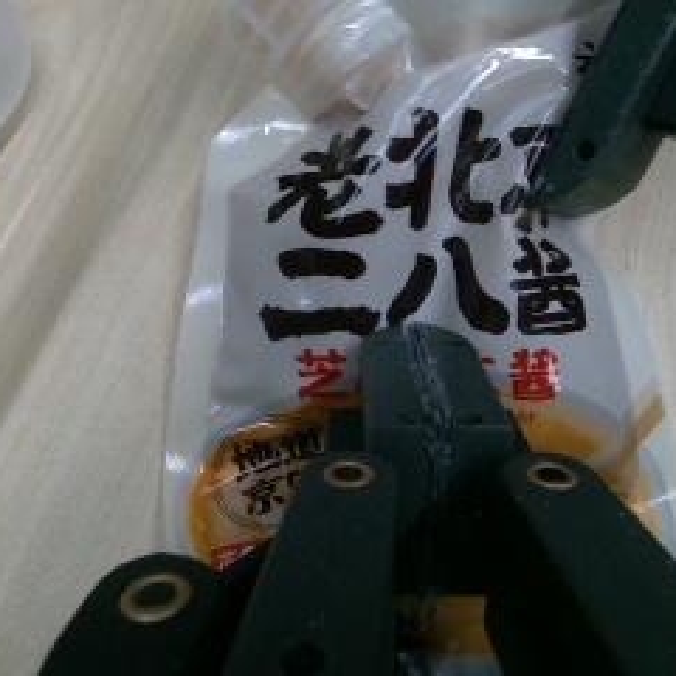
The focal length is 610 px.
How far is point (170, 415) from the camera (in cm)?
11.1
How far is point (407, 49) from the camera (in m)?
0.104
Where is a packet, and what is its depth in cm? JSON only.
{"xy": [373, 232], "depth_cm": 9.5}
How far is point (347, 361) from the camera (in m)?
0.092
